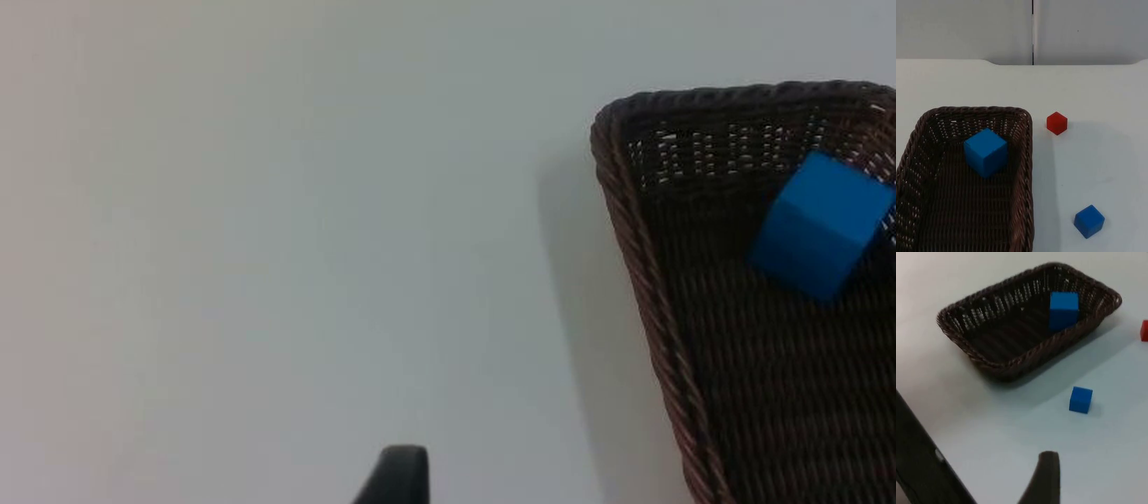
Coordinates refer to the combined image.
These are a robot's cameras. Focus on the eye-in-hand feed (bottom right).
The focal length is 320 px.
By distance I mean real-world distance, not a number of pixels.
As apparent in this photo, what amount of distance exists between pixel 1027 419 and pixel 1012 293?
10.76 inches

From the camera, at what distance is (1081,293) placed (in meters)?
0.634

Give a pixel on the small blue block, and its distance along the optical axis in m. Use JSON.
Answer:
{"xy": [1081, 399], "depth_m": 0.457}

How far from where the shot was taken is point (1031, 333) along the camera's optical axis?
60.0 centimetres

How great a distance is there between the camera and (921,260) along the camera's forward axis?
81.9 cm

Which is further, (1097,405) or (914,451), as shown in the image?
(914,451)

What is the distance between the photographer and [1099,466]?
0.414 m

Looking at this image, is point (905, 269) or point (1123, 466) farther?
point (905, 269)

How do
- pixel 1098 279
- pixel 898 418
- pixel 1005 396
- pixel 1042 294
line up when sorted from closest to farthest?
1. pixel 1005 396
2. pixel 1042 294
3. pixel 1098 279
4. pixel 898 418

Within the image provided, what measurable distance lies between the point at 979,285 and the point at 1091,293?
0.260 m

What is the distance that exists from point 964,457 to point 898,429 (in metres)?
1.087

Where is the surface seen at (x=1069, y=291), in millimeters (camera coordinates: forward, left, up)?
(656, -96, 177)

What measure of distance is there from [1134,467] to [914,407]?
32.8cm

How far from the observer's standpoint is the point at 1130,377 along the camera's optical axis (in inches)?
20.63

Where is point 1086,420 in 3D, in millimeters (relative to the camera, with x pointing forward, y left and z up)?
(466, -95, -62)

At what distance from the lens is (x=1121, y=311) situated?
0.654m

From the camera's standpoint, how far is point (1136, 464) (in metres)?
0.414

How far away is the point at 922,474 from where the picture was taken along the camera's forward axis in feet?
4.133
